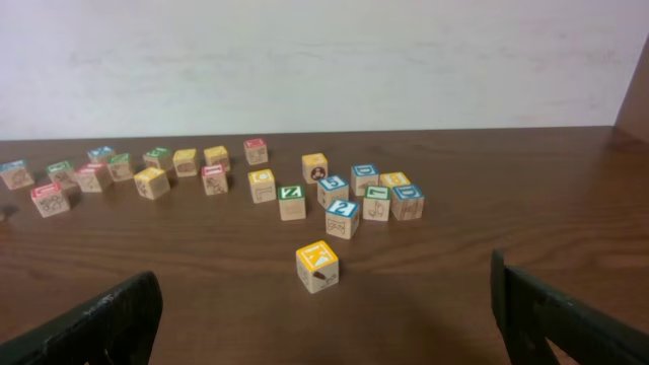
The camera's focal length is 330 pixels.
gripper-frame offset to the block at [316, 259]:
0.005 m left, 0.117 m down, 0.169 m forward
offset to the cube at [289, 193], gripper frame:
0.040 m left, 0.105 m down, 0.278 m forward
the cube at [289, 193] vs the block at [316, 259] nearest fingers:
the block
